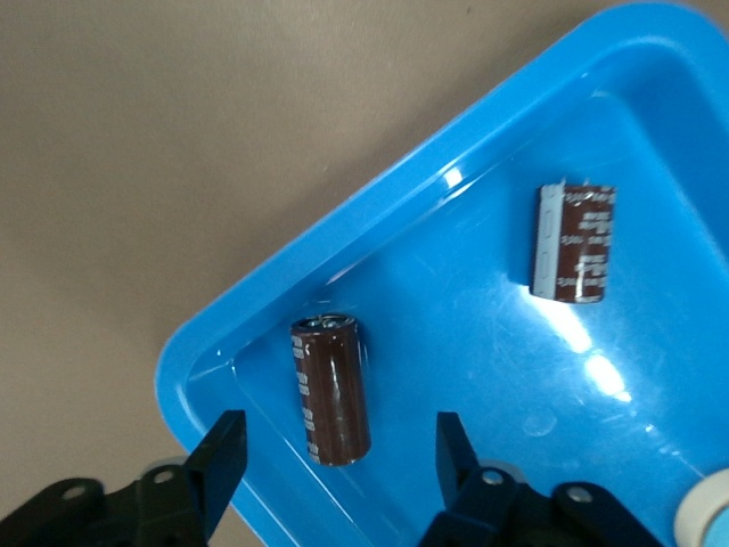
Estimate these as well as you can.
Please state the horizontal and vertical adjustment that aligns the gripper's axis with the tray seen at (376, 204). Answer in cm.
Right 1.3 centimeters and up 8.9 centimeters.
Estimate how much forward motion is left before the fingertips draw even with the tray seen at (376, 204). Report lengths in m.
0.010 meters.
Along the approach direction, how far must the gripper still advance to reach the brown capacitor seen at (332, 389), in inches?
0.8 inches.
